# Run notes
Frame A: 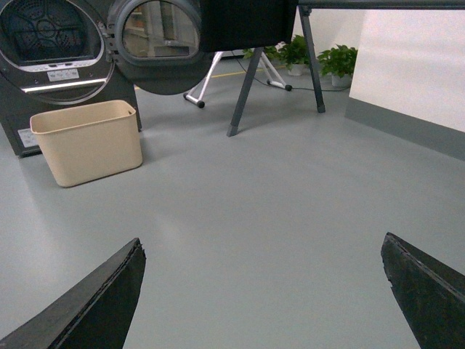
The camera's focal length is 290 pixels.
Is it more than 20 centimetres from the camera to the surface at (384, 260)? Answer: No
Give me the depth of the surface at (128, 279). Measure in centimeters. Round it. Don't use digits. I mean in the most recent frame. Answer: Nine centimetres
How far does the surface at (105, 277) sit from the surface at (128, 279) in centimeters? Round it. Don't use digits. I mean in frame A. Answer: One centimetre
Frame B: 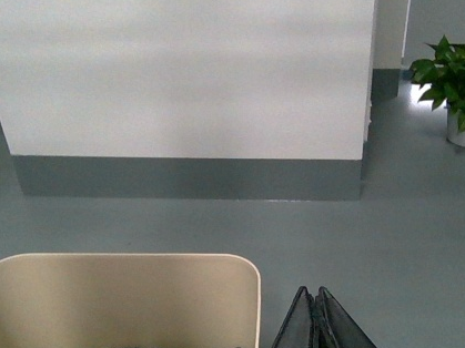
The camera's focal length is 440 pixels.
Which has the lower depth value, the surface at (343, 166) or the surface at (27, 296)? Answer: The surface at (27, 296)
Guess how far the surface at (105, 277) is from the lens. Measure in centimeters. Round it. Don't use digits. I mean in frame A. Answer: Eight centimetres
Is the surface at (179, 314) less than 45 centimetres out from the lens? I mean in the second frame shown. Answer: No
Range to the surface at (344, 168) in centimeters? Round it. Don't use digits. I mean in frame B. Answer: One hundred eleven centimetres
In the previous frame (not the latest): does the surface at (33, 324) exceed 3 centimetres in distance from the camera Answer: Yes
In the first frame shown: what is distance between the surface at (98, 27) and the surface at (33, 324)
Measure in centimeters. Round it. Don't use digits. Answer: One hundred forty-six centimetres
